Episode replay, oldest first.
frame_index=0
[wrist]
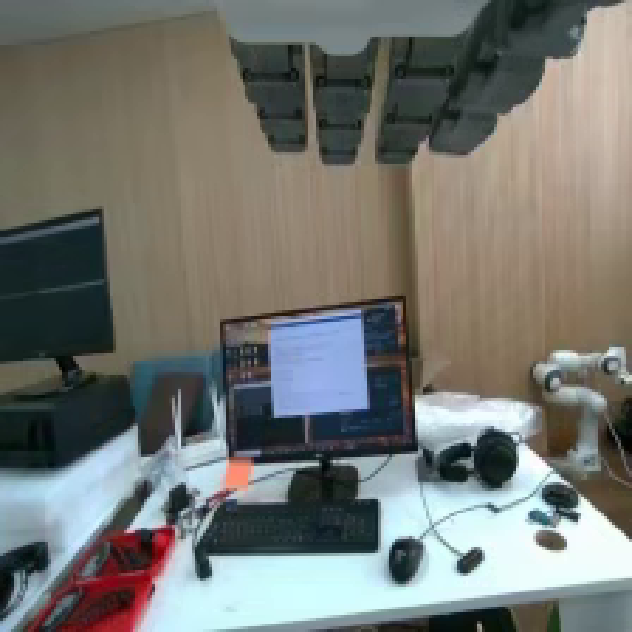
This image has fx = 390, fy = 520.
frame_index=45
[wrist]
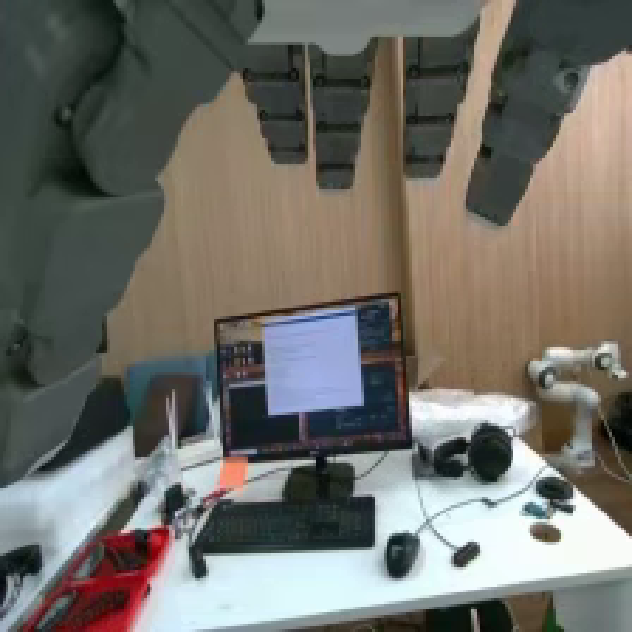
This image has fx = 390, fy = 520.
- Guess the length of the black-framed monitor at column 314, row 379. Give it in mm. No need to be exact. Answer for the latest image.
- That's around 530 mm.
